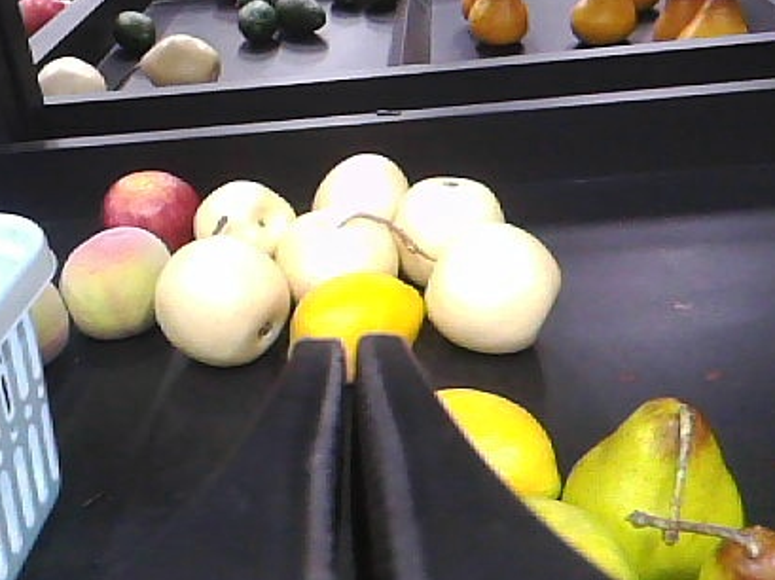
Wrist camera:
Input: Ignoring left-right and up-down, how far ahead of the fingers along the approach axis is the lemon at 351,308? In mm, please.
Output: around 388 millimeters
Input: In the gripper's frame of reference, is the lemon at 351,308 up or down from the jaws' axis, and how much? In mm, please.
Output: down 204 millimeters
